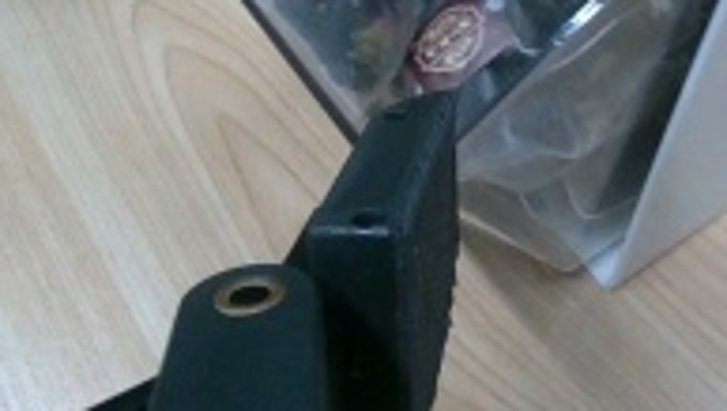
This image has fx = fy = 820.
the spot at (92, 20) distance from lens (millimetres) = 295
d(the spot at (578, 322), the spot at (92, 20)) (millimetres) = 195
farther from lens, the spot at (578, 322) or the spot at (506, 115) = spot at (578, 322)
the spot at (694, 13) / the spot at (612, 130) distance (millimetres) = 30
